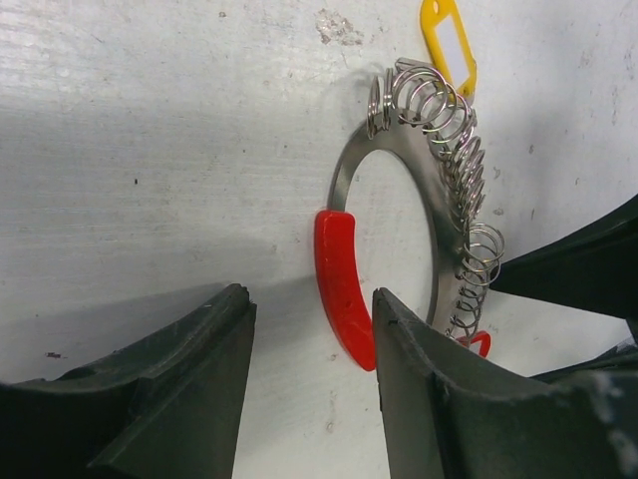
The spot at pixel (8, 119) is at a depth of 4 inches.
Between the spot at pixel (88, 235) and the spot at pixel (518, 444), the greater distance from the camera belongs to the spot at pixel (88, 235).
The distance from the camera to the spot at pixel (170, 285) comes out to 5 inches.
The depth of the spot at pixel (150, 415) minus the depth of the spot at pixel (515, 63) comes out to -6 inches.
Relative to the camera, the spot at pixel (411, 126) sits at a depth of 7 inches.
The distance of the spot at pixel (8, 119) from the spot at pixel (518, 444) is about 5 inches.
